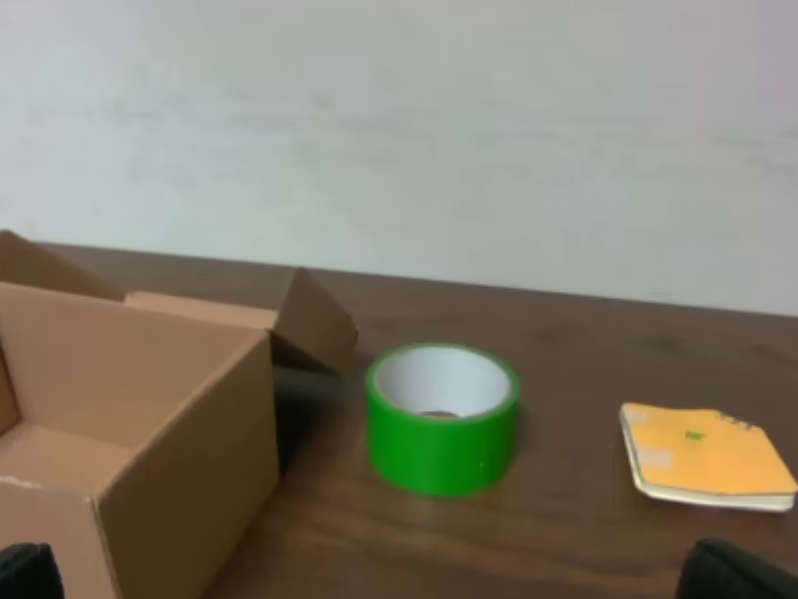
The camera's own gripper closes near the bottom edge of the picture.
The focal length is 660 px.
How far off are the gripper fingertips from the box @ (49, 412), in cm? Roughly is fine.
37 cm
Determine whether the yellow spiral notepad is positioned to the right of the gripper in the frame. Yes or no?
yes
Is the green tape roll sitting left or right of the fingertips?
right
